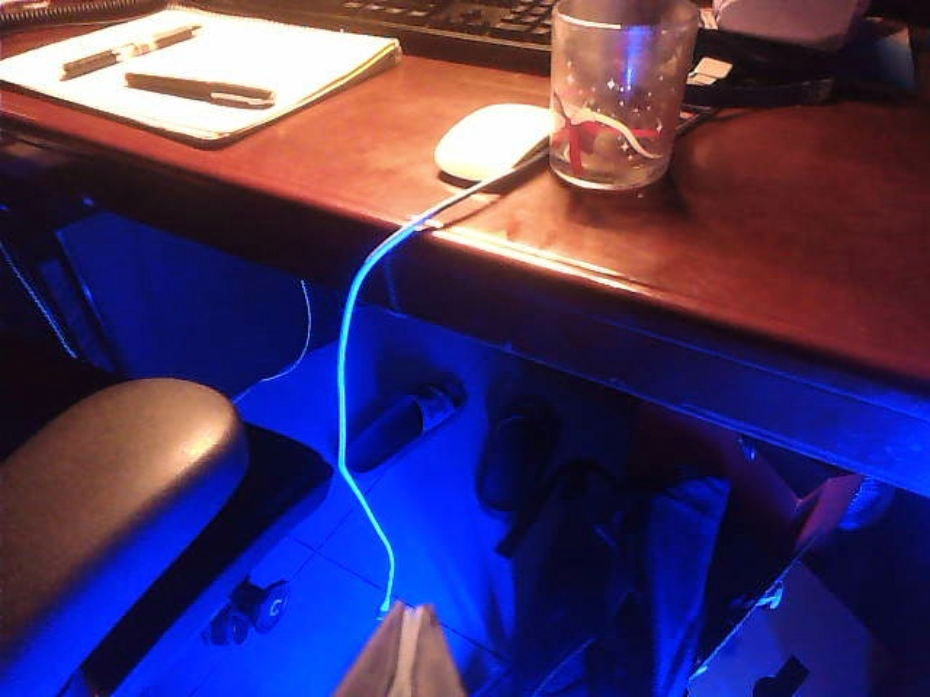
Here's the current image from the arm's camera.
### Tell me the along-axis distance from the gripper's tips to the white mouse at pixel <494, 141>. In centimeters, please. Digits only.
36.9

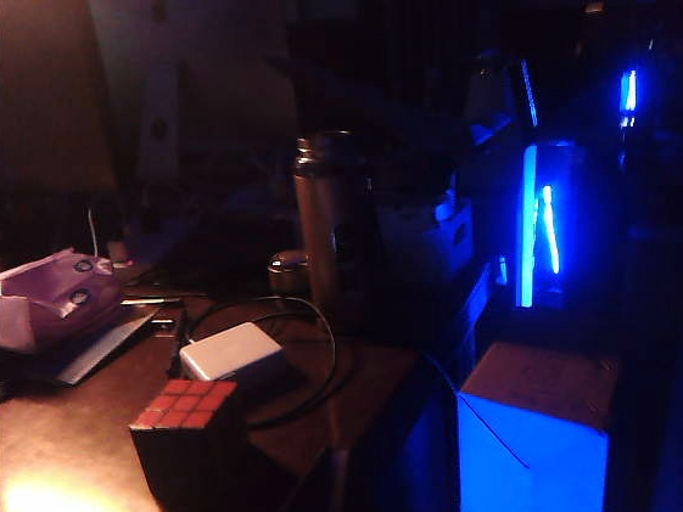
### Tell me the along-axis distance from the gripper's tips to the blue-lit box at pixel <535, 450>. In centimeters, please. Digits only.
22.0

